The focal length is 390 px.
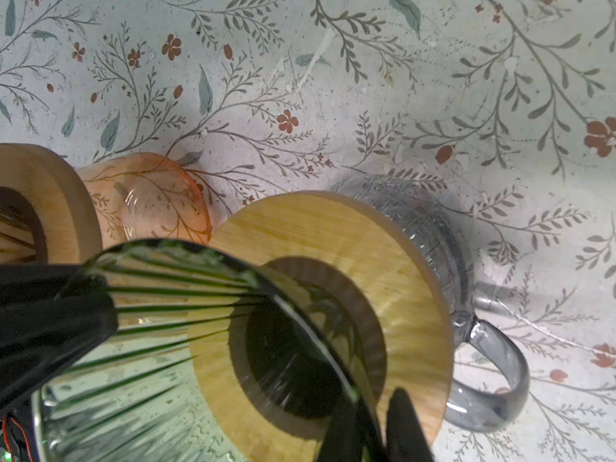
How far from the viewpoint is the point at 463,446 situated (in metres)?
0.230

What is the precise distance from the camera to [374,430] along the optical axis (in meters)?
0.083

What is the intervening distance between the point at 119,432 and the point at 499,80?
0.679ft

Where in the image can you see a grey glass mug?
(515, 360)

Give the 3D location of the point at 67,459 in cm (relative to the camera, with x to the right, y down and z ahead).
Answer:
(-6.2, 5.6, 12.5)

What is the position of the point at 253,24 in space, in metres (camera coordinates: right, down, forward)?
(-0.034, -0.126, 0.251)

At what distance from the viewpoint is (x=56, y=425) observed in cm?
12.3

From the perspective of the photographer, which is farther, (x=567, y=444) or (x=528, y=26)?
(x=567, y=444)

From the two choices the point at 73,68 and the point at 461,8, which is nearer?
the point at 461,8

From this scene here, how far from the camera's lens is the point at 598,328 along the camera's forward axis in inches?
7.22

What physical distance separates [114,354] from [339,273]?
66 millimetres

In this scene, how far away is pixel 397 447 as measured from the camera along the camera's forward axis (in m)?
0.078

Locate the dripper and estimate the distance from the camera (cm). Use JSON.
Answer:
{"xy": [152, 421], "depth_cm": 13.4}

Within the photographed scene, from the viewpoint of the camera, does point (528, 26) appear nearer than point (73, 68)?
Yes

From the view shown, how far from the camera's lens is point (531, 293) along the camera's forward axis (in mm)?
196

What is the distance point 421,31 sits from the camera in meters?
0.201

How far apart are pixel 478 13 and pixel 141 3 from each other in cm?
23.7

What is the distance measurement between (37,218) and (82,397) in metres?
0.119

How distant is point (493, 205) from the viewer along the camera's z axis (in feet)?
0.650
